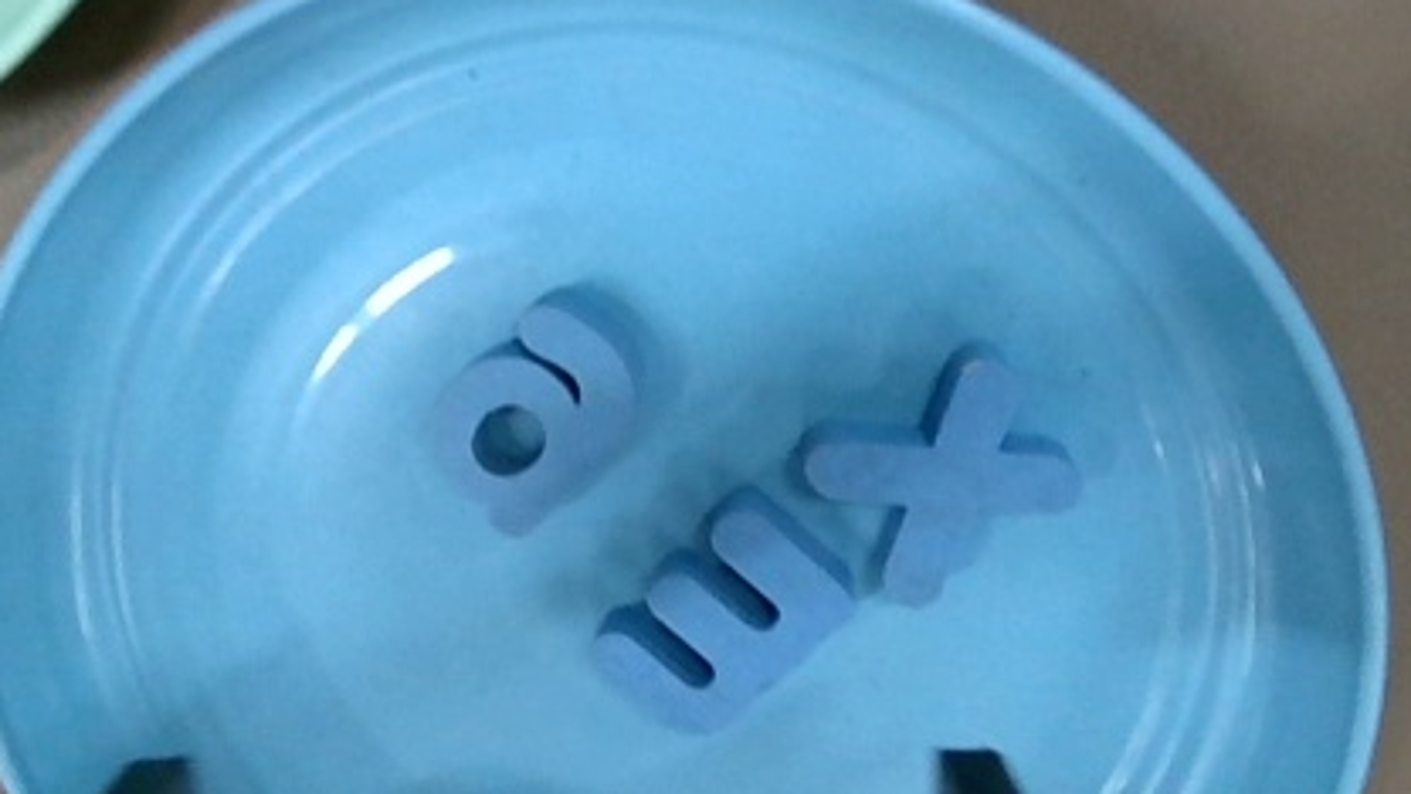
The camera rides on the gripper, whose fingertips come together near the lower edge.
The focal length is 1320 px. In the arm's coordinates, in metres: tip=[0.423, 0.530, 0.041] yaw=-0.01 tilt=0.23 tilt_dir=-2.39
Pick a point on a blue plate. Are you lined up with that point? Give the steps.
Blue plate: pixel (1195, 300)
Going straight down, the gripper lands at: (610, 672)
Gap right in the image ~ 0.074 m
Gap up in the image ~ 0.058 m
Image right, in the arm's axes = (cos(yaw), sin(yaw)) = (cos(-0.01), sin(-0.01)) = (1.000, -0.010)
Image up, in the arm's axes = (-sin(yaw), cos(yaw)) = (0.010, 1.000)
Move = gap right * image right + gap up * image up = 0.074 * (1.000, -0.010) + 0.058 * (0.010, 1.000) = (0.075, 0.057) m
Goal = tip + move = (0.423, 0.530) + (0.075, 0.057) = (0.498, 0.587) m
Distance to move = sqrt(0.075**2 + 0.057**2) = 0.094 m
Lined up (within 0.02 m)? 0.094 >= 0.02, so no
